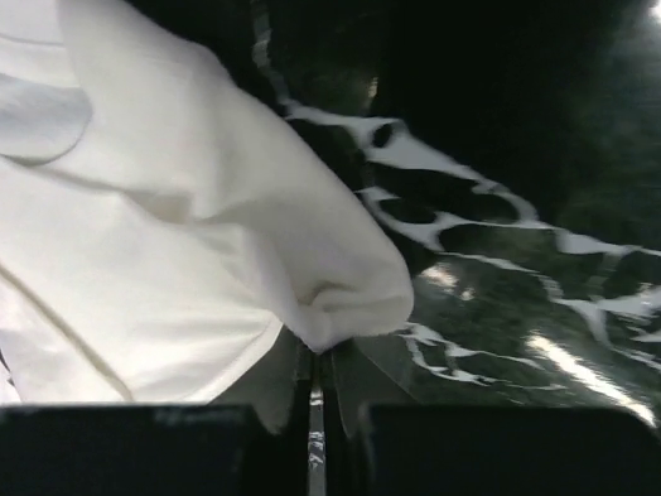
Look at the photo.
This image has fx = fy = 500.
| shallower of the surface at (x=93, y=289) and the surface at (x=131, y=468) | The surface at (x=131, y=468) |
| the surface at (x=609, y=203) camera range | 9.7 centimeters |
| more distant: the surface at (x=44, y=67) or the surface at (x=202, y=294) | The surface at (x=202, y=294) |
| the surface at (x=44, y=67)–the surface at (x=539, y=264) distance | 12.3 centimeters |
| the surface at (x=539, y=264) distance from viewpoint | 11.2 centimeters |
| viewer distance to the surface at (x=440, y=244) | 11.7 centimeters |
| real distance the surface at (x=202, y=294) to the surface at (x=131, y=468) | 12.1 centimeters |
